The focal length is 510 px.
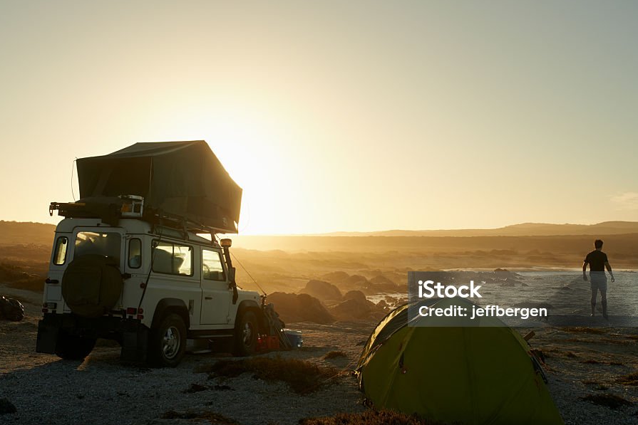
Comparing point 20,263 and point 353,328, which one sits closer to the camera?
point 353,328

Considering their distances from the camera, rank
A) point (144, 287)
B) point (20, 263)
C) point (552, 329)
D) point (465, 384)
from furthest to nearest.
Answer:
point (20, 263), point (552, 329), point (144, 287), point (465, 384)

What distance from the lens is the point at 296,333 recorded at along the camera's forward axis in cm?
1601

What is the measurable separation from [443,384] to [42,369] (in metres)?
8.42

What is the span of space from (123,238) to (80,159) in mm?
2742

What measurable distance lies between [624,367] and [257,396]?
381 inches

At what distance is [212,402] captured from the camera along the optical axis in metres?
8.94

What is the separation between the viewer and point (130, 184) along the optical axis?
38.4 feet

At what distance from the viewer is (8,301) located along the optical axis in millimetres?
17860

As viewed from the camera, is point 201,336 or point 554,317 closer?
point 201,336

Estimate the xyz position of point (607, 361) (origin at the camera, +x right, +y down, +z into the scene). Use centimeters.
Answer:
(791, 410, 1366)

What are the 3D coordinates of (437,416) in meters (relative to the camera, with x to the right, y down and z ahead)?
(1.76, 3.05, 7.51)

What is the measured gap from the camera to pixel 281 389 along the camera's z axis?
10.2m

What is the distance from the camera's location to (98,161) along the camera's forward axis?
11954 mm

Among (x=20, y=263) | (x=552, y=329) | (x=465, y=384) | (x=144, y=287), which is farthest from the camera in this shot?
(x=20, y=263)

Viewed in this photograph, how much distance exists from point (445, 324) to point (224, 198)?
742 centimetres

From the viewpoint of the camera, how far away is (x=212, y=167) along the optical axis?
43.4 feet

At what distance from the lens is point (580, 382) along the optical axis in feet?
36.2

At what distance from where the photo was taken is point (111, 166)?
11943mm

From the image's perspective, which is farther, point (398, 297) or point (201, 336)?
point (398, 297)

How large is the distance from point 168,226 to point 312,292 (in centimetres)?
2851

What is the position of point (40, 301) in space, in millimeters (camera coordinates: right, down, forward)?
(-12095, 3881, 22544)

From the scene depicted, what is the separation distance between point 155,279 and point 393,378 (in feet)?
18.0
